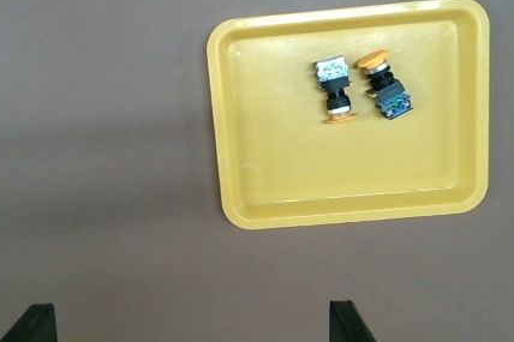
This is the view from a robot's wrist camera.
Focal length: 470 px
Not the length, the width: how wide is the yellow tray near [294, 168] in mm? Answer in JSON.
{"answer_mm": 331}
